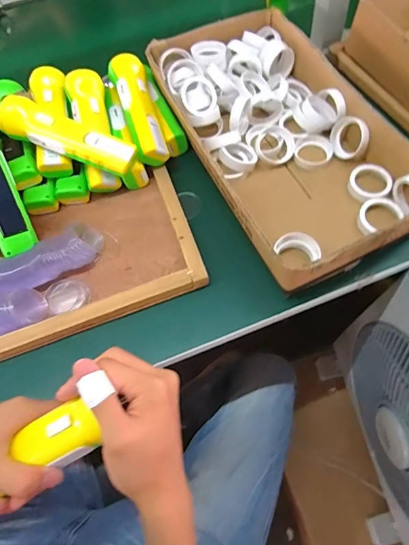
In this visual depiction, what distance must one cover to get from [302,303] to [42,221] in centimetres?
36.1

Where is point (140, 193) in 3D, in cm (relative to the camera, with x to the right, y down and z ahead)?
(-8.9, -11.0, 53.0)

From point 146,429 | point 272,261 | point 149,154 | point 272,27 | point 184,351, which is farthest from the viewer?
point 272,27

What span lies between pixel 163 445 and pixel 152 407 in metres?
0.032

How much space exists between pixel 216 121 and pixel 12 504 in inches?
19.34

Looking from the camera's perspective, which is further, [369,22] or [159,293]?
[369,22]

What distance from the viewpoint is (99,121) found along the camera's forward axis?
0.509m

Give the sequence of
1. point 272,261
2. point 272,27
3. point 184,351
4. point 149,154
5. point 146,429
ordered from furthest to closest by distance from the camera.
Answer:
point 272,27 → point 149,154 → point 184,351 → point 272,261 → point 146,429

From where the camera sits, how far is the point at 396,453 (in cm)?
54.5

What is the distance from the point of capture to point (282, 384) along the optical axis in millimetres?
633

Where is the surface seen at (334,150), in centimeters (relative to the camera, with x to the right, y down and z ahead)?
(18.2, -17.1, 51.7)

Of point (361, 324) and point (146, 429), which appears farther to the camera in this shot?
point (361, 324)

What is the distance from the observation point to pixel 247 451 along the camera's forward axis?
537 millimetres

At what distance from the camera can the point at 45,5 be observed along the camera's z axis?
82.3 centimetres

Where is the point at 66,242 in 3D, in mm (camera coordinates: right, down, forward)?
(-169, -37, 473)

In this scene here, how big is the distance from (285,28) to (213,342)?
49.2cm

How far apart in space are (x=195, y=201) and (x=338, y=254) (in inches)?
8.46

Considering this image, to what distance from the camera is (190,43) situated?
568mm

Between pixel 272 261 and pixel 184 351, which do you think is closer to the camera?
pixel 272 261

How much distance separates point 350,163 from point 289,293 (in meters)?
0.206

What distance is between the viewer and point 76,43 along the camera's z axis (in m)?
0.891

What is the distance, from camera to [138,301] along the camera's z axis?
44.6 centimetres

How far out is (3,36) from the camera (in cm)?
80.3
